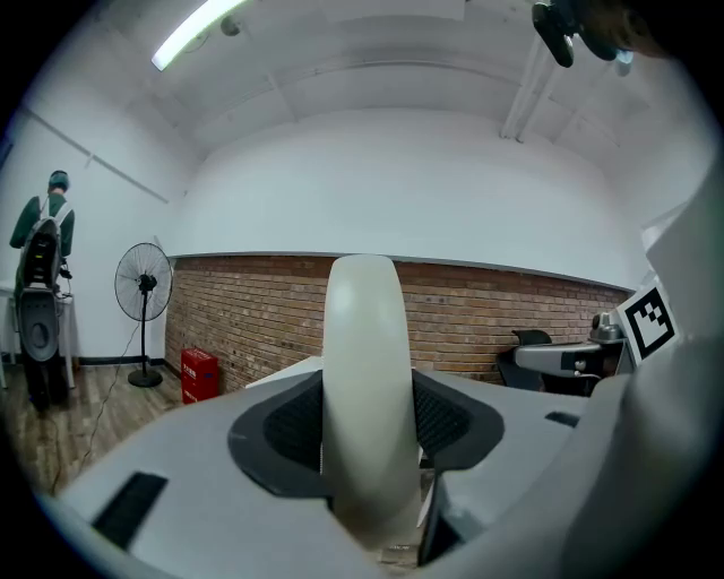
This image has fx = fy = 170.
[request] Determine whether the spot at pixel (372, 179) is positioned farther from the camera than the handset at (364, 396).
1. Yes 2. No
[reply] 1
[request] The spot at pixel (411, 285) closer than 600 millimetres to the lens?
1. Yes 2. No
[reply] 2
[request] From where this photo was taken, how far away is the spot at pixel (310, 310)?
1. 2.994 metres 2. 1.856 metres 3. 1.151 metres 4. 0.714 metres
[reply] 3
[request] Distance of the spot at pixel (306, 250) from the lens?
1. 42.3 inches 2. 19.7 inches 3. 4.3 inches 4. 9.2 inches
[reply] 1
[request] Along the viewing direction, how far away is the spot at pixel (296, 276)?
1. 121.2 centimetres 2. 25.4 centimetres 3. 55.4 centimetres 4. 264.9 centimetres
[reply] 1
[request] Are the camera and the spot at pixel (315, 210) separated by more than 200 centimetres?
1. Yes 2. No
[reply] 2
